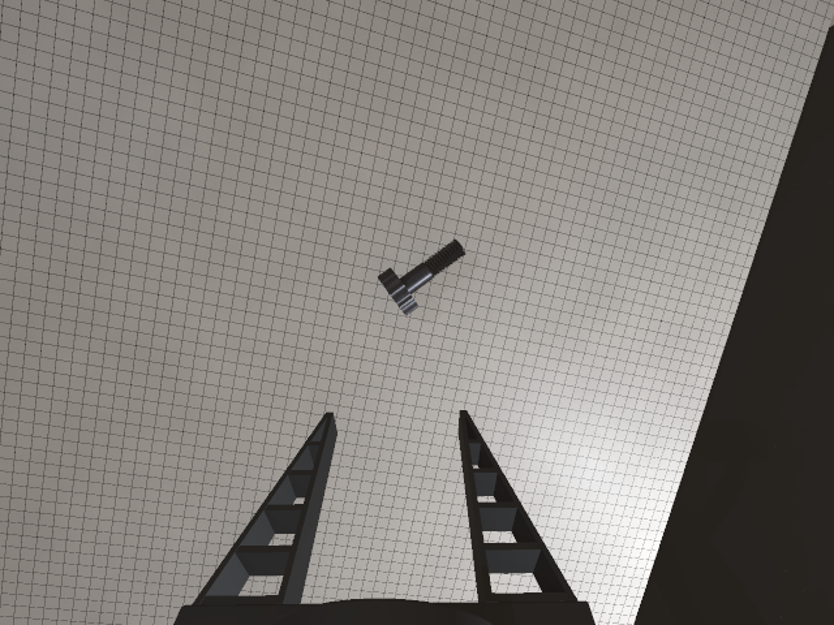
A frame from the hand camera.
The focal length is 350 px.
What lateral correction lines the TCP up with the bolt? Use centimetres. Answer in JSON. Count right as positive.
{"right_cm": 1.1}
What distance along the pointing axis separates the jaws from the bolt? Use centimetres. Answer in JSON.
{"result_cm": 14.5}
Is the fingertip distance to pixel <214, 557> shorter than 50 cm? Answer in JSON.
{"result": true}
